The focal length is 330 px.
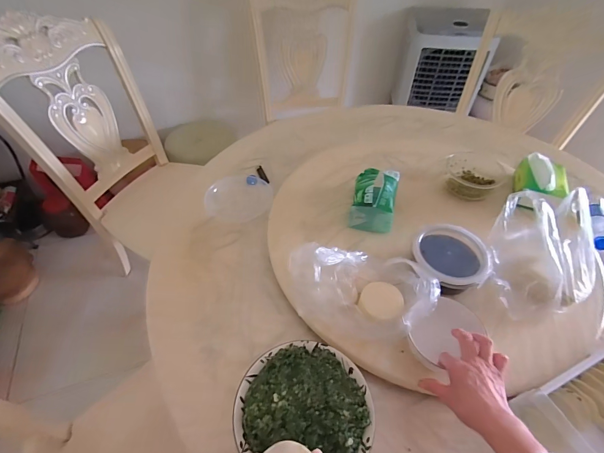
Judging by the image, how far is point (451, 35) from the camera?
181.3 cm

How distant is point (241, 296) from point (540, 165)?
78.4 cm

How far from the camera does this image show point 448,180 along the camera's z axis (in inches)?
33.83

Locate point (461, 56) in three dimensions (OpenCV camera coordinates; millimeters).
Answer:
(891, -948, 1855)

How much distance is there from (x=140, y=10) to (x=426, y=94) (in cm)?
157.0

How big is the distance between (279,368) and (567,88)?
152.5 centimetres

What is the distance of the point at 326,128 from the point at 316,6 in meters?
0.805

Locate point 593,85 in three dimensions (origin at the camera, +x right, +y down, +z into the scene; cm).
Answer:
(108.4, -52.3, 123.5)

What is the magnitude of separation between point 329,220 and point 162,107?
50.14 inches

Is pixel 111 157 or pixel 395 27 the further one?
pixel 395 27

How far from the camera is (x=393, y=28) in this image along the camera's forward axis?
2.067m

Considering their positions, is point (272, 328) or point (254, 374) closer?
point (254, 374)

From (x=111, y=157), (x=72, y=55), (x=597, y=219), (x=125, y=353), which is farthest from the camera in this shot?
(x=125, y=353)

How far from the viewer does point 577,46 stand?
1245 mm

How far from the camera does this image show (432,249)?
2.158 feet

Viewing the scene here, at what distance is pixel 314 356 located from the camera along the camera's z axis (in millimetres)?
558

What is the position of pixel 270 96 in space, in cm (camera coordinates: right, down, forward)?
(-16.0, -66.0, 169.1)

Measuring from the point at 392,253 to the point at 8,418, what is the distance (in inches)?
41.69

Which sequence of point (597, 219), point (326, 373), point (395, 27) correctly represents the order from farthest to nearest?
point (395, 27) > point (597, 219) > point (326, 373)

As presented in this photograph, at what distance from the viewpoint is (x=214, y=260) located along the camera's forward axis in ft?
2.425

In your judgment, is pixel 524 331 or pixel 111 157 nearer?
pixel 524 331

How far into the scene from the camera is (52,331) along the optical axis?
4.651 feet

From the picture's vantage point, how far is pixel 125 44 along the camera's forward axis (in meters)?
1.430
